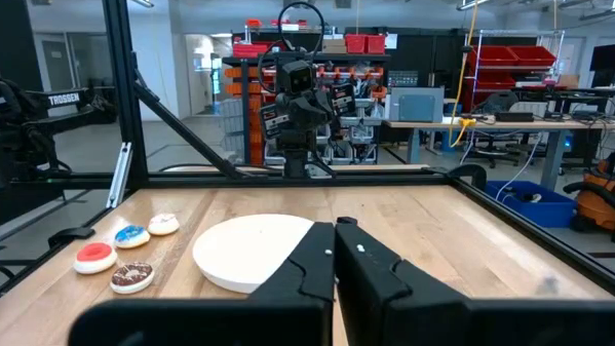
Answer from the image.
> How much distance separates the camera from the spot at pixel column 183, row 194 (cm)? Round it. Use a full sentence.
Measured from the camera, the spot at pixel column 183, row 194 is 72 centimetres away.
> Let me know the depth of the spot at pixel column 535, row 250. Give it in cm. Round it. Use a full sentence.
The spot at pixel column 535, row 250 appears at a camera distance of 49 centimetres.
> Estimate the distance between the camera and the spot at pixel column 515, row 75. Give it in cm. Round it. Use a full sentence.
The scene depth at the spot at pixel column 515, row 75 is 350 centimetres.
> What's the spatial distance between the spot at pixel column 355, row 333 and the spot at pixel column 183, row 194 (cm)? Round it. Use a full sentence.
A string stretched from the spot at pixel column 355, row 333 to the spot at pixel column 183, row 194 would measure 70 centimetres.
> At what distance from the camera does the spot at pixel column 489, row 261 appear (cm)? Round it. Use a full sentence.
Looking through the camera, the spot at pixel column 489, row 261 is about 46 centimetres away.
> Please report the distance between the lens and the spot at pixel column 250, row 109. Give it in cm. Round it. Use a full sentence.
The spot at pixel column 250, row 109 sits 252 centimetres from the camera.
